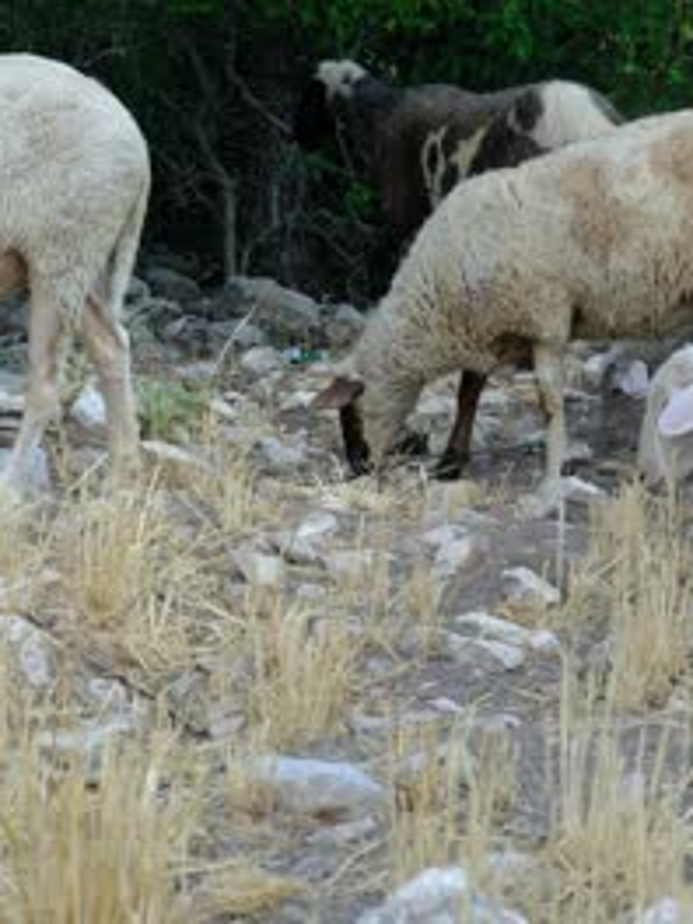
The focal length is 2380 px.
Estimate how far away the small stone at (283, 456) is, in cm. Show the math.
Edges: (258, 453), (308, 453)
Physical span ≈ 21.3 cm
Span in the image = 308 − 258 = 50 px
Distance = focal length × physical span / span in the image = 2380 × 21.3 / 50 = 1013.9 cm
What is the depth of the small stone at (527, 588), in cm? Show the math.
Edges: (502, 578), (560, 591)
Physical span ≈ 18.5 cm
Span in the image = √((560 − 502)² + (591 − 578)²) = 59 px
Distance = focal length × physical span / span in the image = 2380 × 18.5 / 59 = 746.3 cm
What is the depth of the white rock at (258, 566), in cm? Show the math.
Edges: (231, 555), (286, 571)
Physical span ≈ 18.2 cm
Span in the image = √((286 − 231)² + (571 − 555)²) = 57 px
Distance = focal length × physical span / span in the image = 2380 × 18.2 / 57 = 759.9 cm
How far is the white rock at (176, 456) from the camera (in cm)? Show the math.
Edges: (140, 444), (211, 466)
Physical span ≈ 29.2 cm
Span in the image = √((211 − 140)² + (466 − 444)²) = 74 px
Distance = focal length × physical span / span in the image = 2380 × 29.2 / 74 = 939.1 cm
